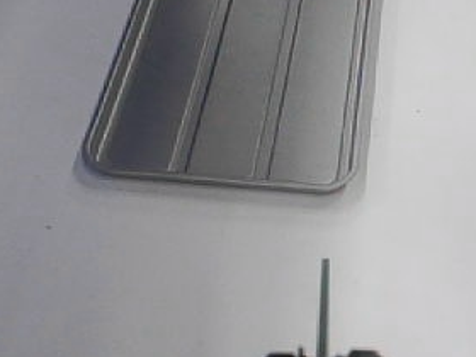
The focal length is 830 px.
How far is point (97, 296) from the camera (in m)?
0.398
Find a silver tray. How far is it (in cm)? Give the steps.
Location: (242, 73)
Edges: (122, 39), (371, 58)
Size in the image = sqrt((371 - 122)**2 + (58 - 39)**2) = 250 px
Physical size ~ 14.8 cm
Depth = focal length * physical size / size in the image = 830 * 14.8 / 250 = 49.1 cm
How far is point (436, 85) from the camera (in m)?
0.484
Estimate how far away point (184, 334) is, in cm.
38.6
